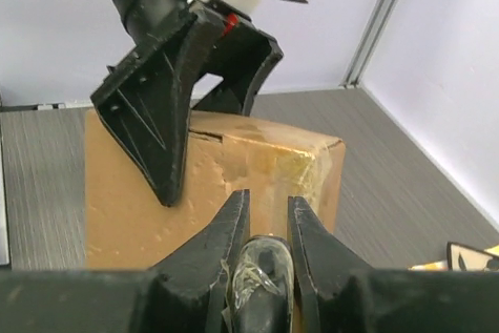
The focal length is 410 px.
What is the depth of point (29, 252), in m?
0.460
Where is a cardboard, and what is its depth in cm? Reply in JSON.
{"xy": [279, 162], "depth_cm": 23.7}
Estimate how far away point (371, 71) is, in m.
0.958
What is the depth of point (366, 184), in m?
0.702
